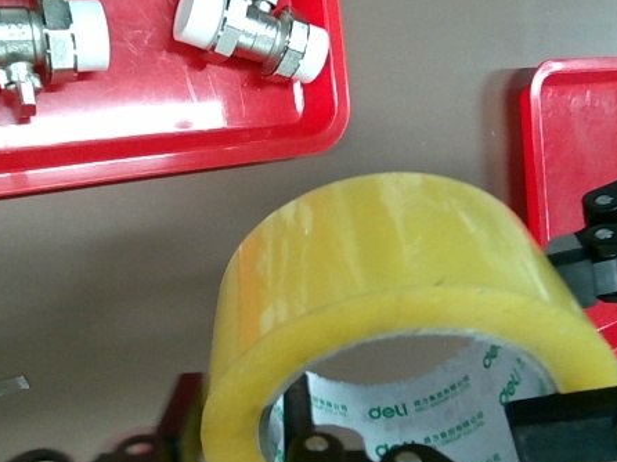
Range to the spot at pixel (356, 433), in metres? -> 0.184 meters.
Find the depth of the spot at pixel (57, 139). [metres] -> 0.330 meters.
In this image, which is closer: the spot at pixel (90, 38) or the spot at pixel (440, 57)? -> The spot at pixel (90, 38).
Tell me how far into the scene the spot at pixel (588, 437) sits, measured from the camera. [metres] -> 0.145 meters.
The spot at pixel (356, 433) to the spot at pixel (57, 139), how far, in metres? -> 0.262 meters.
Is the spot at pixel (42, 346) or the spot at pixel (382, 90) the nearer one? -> The spot at pixel (42, 346).
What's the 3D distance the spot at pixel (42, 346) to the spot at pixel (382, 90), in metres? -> 0.332 meters.
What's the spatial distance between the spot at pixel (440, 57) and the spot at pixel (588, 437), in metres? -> 0.417 meters.
